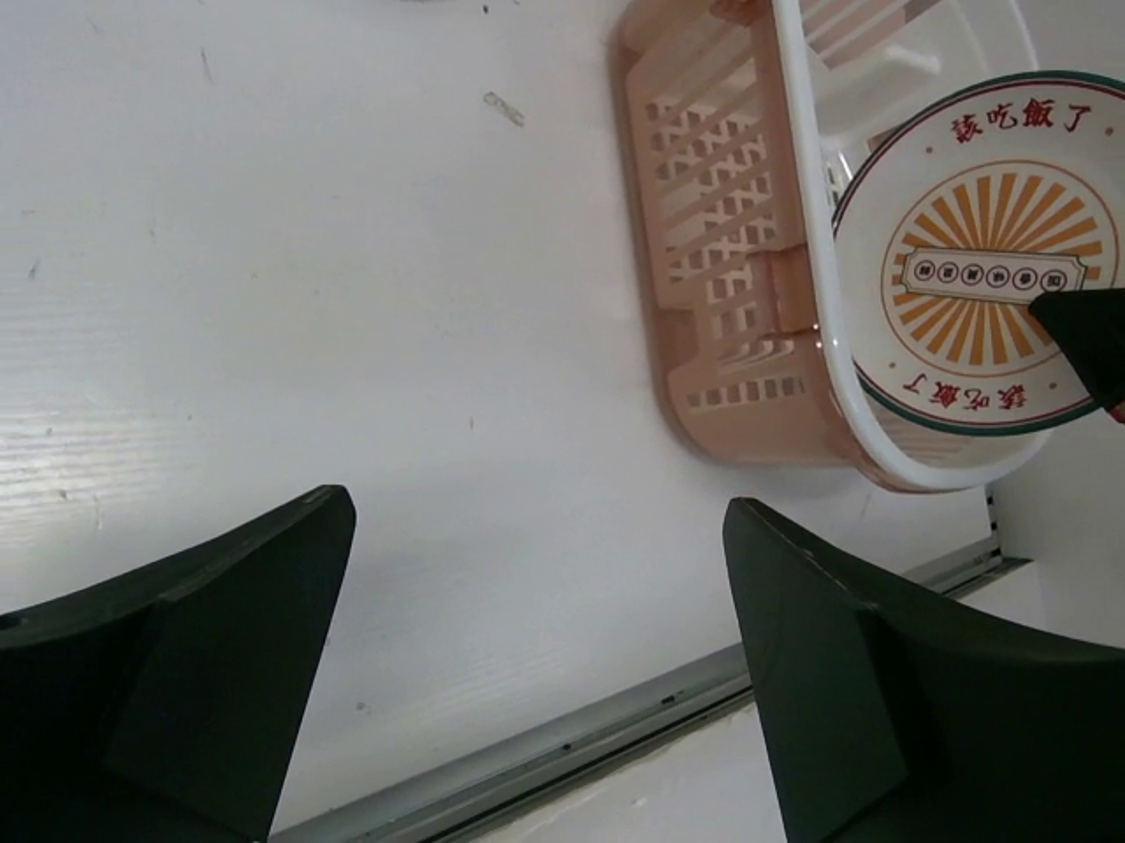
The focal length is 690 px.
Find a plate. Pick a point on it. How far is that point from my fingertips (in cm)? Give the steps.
Where the fingertips would meet: pixel (534, 505), depth ≈ 14.9 cm
Plate: pixel (987, 206), depth ≈ 38.6 cm
Ahead = object depth − fingertip depth = 38.6 − 14.9 = 23.7 cm
Right of the fingertips ≈ 24.6 cm
Down from the fingertips ≈ -14.2 cm
Distance = √(ahead² + right² + down²) = √(23.7² + 24.6² + (-14.2)²) = 37.0 cm
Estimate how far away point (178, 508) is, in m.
0.315
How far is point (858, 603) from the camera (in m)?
0.086
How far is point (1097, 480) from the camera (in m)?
0.721
